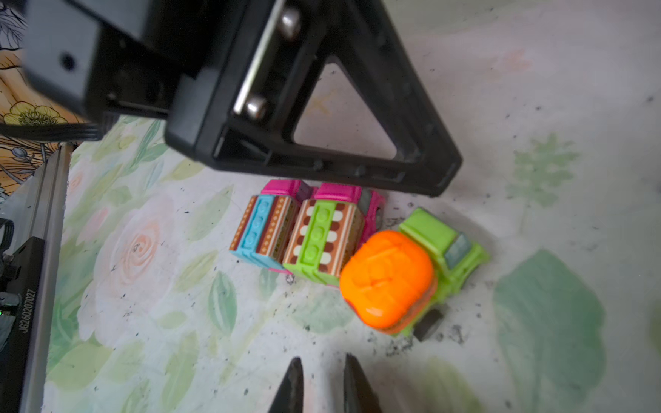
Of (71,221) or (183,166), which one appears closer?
(183,166)

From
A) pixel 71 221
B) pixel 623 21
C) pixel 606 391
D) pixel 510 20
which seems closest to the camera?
pixel 606 391

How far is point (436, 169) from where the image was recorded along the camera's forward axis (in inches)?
3.50

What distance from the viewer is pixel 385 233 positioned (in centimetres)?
8.7

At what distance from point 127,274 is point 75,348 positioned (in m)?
0.058

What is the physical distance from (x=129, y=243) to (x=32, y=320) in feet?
0.352

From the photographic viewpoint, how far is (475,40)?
162mm

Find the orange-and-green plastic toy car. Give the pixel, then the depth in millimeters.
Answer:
[390,278], 79 millimeters

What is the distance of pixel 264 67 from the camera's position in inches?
2.67

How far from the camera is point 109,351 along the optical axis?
158 mm

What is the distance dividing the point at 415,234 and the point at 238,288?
105mm

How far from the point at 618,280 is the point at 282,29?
0.127 meters

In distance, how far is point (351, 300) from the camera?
82mm

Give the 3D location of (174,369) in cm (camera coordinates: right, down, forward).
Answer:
(-8.7, 8.5, 13.3)

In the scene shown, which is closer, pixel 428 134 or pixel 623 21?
pixel 428 134

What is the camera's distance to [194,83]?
65 mm

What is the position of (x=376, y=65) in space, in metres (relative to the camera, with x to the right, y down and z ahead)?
(0.013, -0.037, 0.076)

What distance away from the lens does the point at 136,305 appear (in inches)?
6.63
